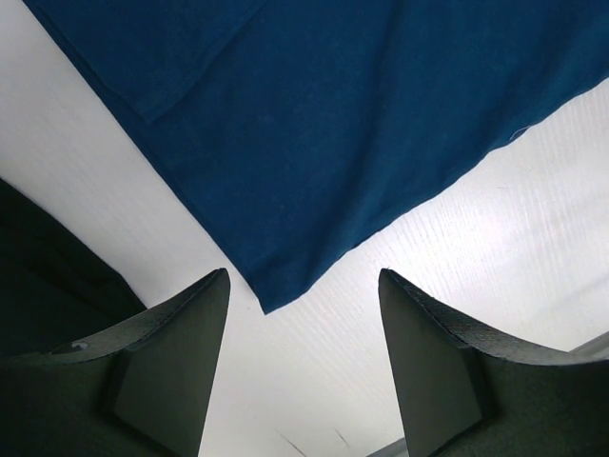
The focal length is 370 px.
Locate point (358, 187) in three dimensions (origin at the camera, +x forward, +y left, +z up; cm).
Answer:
(22.9, -3.1, 2.9)

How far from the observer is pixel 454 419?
0.07m

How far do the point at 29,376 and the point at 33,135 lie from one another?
19.3 cm

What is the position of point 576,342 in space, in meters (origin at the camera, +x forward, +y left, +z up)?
(0.354, -0.258, -0.103)

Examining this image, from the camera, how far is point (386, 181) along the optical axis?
0.760 ft

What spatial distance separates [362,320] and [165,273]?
0.15 metres

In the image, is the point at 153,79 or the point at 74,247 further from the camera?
the point at 74,247

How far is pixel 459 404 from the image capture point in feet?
0.24

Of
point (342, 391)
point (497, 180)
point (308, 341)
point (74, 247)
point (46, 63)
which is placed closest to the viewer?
point (46, 63)

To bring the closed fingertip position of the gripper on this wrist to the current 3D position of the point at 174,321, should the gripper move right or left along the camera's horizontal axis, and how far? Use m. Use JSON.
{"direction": "left", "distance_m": 0.031}

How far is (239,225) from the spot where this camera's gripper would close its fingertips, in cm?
9.6

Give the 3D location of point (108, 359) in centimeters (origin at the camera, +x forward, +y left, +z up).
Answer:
(6.3, 3.4, -2.1)

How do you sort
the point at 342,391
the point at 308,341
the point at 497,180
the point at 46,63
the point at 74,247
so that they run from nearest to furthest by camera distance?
the point at 46,63 → the point at 74,247 → the point at 497,180 → the point at 308,341 → the point at 342,391

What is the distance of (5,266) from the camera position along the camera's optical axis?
0.610 ft

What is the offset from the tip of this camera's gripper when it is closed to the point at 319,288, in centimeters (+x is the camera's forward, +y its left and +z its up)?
(11.8, -1.0, -2.2)

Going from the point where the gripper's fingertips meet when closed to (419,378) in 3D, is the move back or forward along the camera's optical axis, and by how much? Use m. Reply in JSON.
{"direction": "back", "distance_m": 0.051}

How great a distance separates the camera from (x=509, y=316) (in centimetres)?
31.8

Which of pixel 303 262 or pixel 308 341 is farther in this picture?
pixel 308 341

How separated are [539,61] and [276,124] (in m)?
0.16

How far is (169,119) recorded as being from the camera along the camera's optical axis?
0.647ft

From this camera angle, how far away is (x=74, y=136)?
194 mm

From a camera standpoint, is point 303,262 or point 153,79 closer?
point 153,79

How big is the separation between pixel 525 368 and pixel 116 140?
0.689 feet

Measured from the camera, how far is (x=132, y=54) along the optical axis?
179 mm

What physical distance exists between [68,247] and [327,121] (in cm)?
16.7

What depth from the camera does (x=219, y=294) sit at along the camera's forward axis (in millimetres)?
133

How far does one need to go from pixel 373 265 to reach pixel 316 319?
60 millimetres
